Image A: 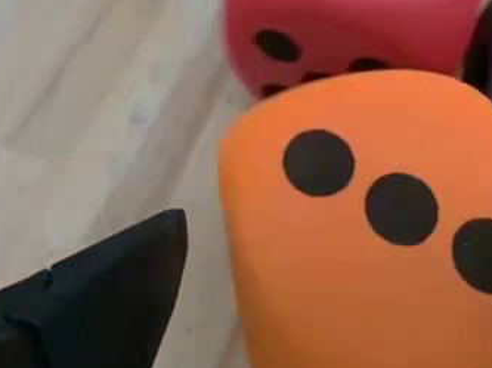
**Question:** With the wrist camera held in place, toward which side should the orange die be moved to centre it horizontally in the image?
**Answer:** left

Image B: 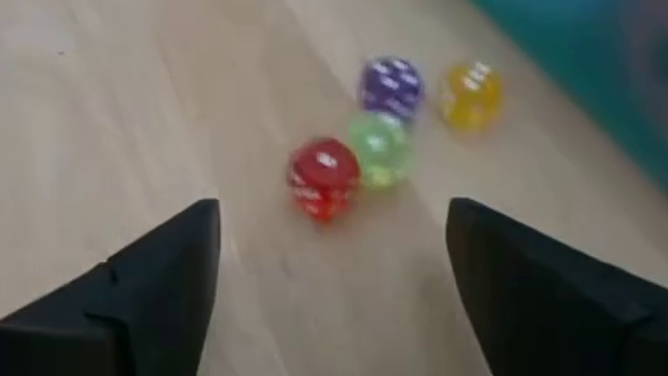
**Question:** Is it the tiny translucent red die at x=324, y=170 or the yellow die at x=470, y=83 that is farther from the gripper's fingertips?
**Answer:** yellow die

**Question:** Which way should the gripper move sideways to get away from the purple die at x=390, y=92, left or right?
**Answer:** left

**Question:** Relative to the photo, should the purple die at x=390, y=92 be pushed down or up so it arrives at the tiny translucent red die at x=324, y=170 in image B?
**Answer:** down

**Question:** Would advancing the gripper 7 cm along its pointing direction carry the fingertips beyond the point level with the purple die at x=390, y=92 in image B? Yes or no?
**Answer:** yes

